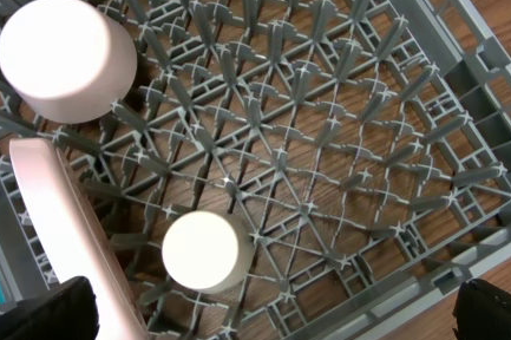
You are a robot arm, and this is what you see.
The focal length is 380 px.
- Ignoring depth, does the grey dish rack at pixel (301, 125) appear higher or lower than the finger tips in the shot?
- Higher.
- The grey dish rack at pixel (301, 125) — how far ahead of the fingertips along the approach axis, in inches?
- 12.7 in.
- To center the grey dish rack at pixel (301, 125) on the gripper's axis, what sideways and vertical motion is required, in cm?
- Right by 2.5 cm, down by 6.7 cm.
